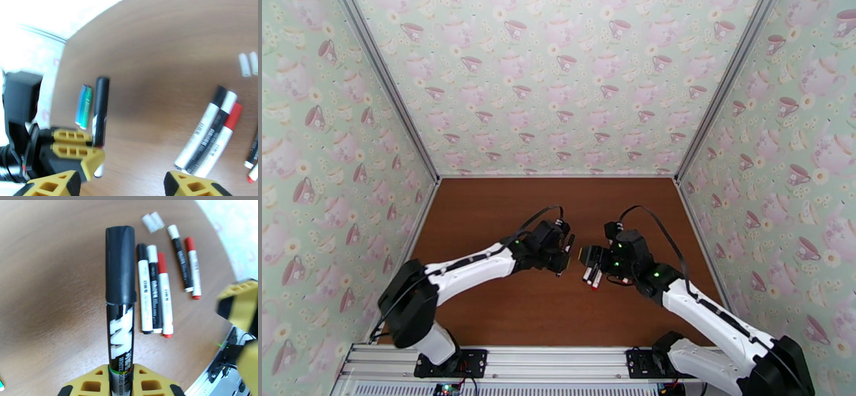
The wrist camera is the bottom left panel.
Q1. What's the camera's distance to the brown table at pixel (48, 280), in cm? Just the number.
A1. 17

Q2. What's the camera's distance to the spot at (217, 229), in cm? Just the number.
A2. 39

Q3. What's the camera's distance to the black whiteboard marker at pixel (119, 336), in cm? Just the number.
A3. 7

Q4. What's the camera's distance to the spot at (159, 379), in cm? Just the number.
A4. 6

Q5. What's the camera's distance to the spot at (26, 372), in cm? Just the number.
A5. 14

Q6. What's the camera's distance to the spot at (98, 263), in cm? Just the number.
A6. 19

